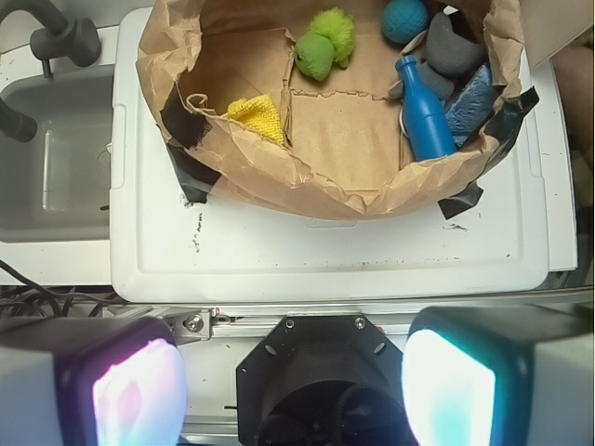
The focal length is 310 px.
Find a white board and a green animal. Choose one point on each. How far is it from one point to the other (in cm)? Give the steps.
White board: pixel (326, 252), depth ≈ 27.3 cm
Green animal: pixel (324, 46), depth ≈ 25.4 cm
Difference in the image plane ≈ 17.5 cm
Depth difference = 27.3 - 25.4 = 1.9 cm
Distance = √(difference in the image plane² + depth difference²) = √(17.5² + 1.9²) = 17.6 cm
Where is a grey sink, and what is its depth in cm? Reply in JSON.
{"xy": [46, 166], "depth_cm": 33.0}
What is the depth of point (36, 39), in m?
0.277
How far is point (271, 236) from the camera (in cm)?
27.5
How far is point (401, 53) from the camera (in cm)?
26.6
